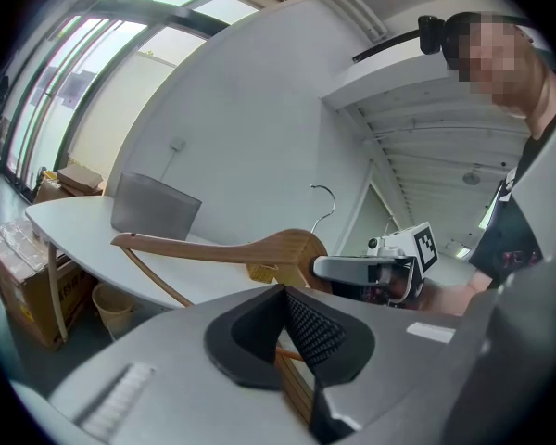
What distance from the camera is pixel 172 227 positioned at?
19.47 inches

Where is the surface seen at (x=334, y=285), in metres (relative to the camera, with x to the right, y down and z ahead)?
(0.072, 0.082, 0.165)

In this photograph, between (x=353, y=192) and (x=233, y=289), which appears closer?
(x=233, y=289)

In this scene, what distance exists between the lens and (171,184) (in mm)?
849

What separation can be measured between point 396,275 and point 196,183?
3.733 feet

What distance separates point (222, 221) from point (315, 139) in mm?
1164

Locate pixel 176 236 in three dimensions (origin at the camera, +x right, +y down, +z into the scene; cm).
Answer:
(-42.7, 6.2, 51.9)

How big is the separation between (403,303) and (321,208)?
4.639 feet

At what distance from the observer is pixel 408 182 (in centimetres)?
191.1

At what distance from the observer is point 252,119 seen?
963 millimetres

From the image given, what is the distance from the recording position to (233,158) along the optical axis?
0.991m

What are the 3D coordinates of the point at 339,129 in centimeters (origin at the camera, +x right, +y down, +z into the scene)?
(70.2, -107.6, 134.0)

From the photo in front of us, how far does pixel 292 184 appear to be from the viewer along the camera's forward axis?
49.29 inches

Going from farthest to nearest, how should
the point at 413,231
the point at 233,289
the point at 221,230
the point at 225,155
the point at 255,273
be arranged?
1. the point at 221,230
2. the point at 225,155
3. the point at 255,273
4. the point at 233,289
5. the point at 413,231

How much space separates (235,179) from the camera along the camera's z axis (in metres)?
1.038

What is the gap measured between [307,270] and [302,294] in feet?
0.211

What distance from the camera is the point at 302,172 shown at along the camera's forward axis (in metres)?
1.270

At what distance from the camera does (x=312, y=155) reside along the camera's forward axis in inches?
50.03

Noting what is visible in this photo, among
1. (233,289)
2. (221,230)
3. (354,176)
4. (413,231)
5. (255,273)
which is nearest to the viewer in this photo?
(413,231)

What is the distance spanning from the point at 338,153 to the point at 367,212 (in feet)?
4.620

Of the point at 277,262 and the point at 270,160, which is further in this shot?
the point at 270,160

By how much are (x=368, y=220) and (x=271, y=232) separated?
6.718ft

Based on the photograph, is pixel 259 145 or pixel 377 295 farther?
pixel 259 145
